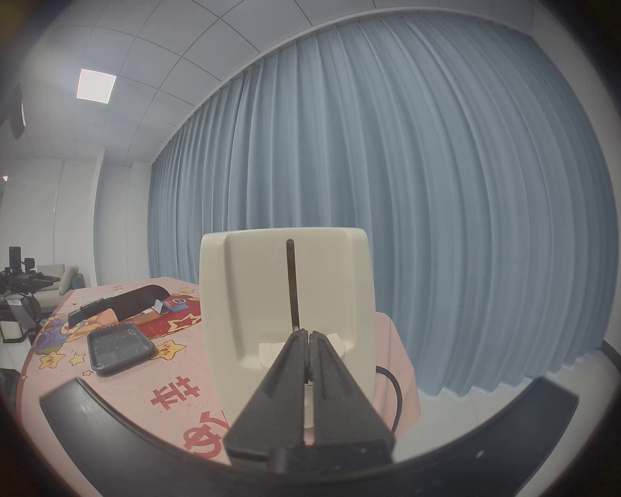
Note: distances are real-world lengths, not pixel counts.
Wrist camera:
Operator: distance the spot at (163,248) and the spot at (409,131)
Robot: about 319.6 cm
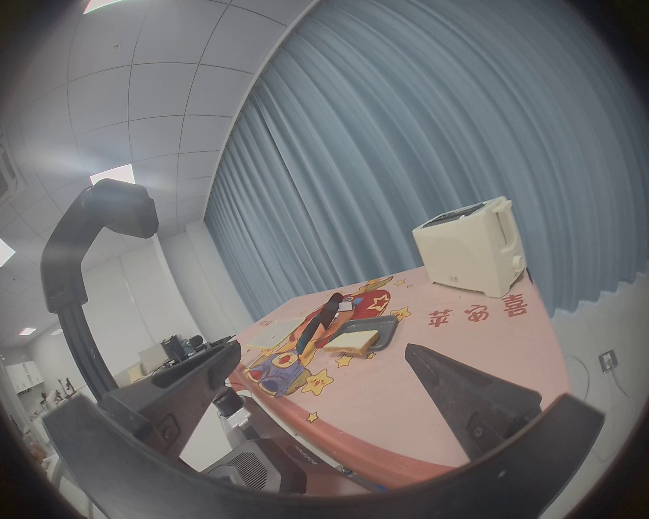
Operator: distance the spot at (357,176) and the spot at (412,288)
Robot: about 89.9 cm
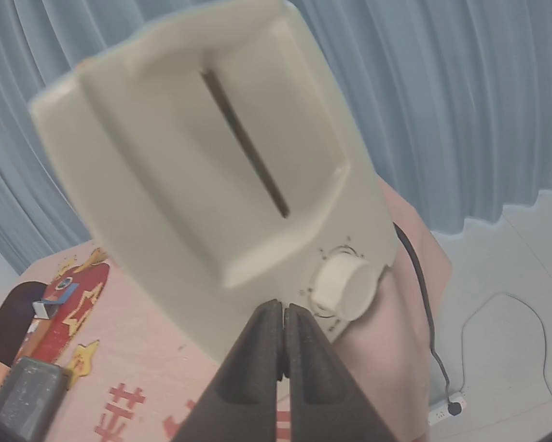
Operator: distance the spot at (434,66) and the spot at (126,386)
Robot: about 93.7 cm
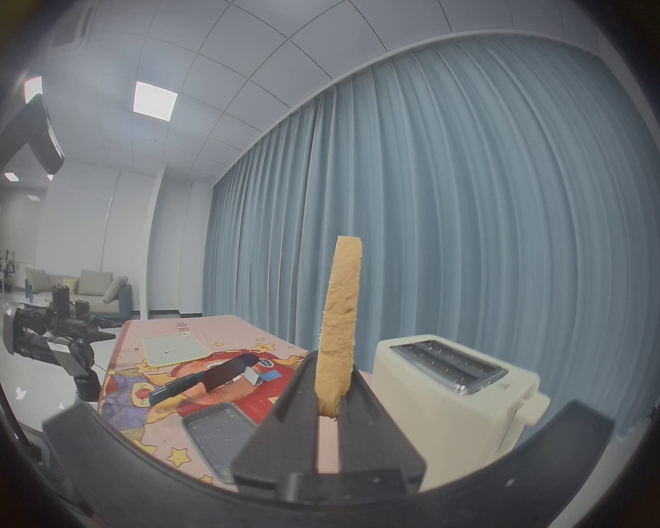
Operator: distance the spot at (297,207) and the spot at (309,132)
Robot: about 77.4 cm
